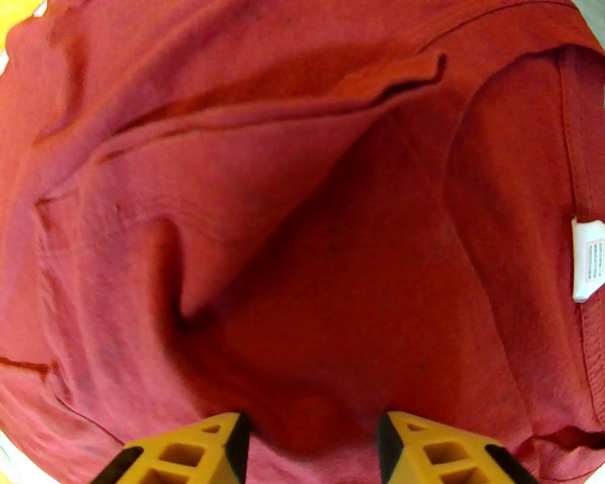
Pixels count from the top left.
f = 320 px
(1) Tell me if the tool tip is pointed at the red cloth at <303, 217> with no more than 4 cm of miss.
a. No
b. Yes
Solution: a
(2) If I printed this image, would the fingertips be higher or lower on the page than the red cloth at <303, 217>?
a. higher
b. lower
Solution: b
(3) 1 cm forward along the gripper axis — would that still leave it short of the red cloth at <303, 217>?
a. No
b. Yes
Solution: b
